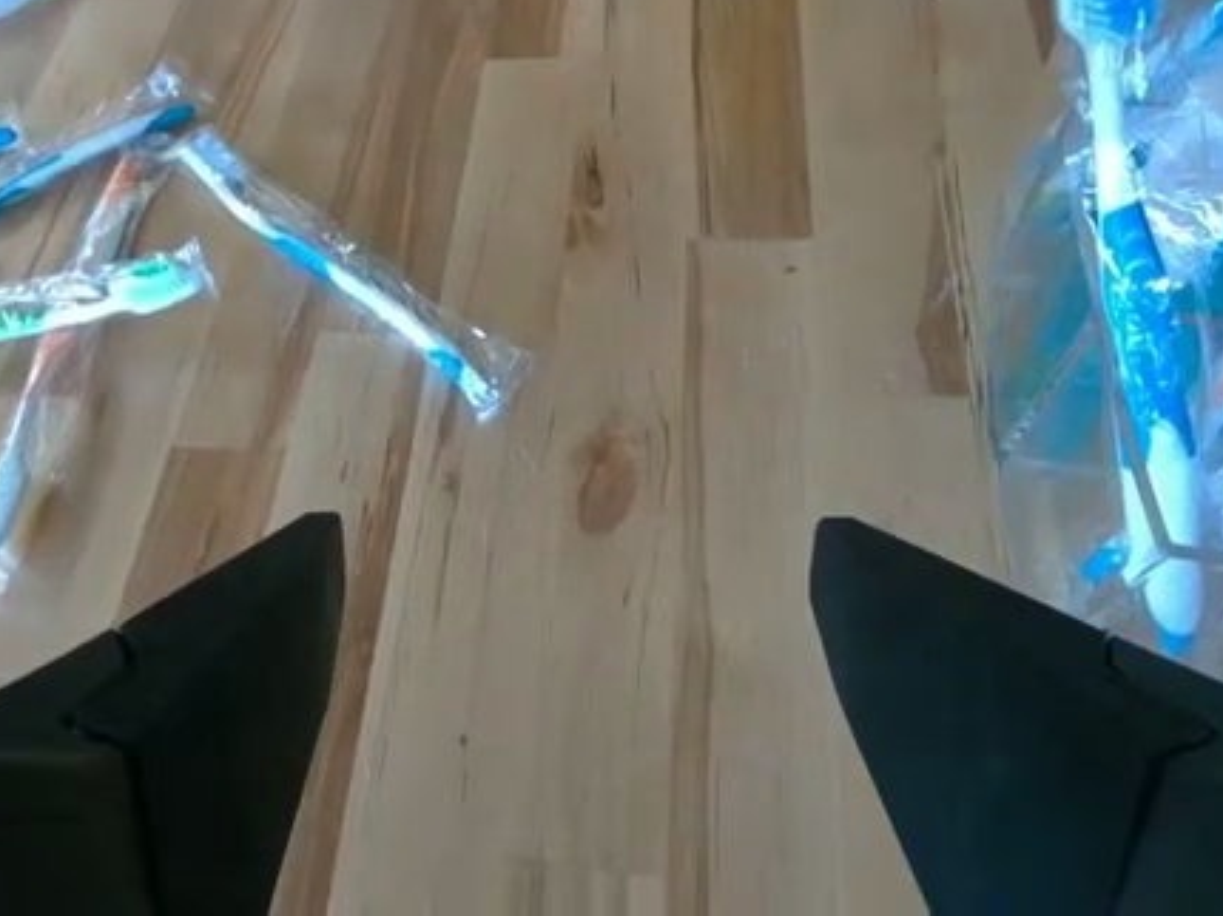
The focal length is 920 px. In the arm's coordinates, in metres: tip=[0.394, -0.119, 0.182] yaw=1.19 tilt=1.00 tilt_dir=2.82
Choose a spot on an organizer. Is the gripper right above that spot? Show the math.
Organizer: pixel (1170, 263)
Spot straight below the gripper: (590, 865)
Gap right in the image ≈ 0.127 m
Gap up in the image ≈ 0.087 m
Image right, in the arm's axes = (cos(yaw), sin(yaw)) = (cos(1.19), sin(1.19)) = (0.372, 0.928)
Image up, in the arm's axes = (-sin(yaw), cos(yaw)) = (-0.928, 0.372)
Move = gap right × image right + gap up × image up = 0.127 × (0.372, 0.928) + 0.087 × (-0.928, 0.372) = (-0.033, 0.150) m
New position = tip + move = (0.394, -0.119) + (-0.033, 0.150) = (0.361, 0.031) m
Length of the move = √((-0.033)² + 0.150²) = 0.154 m
Lined up (within 0.02 m)? 0.154 ≥ 0.02, so no
